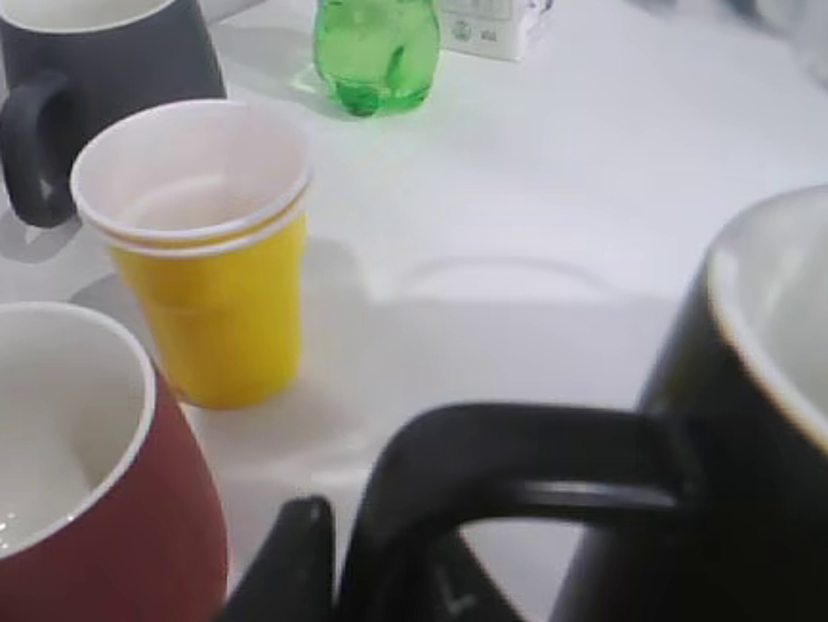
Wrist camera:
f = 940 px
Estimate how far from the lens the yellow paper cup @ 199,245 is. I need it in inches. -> 10.2 inches.
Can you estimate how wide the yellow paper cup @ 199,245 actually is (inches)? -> 2.2 inches.
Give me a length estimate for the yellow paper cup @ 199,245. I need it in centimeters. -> 10.0 centimeters.
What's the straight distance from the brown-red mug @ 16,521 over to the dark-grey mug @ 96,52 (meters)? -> 0.177 meters.
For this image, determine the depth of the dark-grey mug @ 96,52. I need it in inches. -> 13.8 inches.
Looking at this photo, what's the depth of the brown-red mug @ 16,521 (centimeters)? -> 26.5 centimeters.
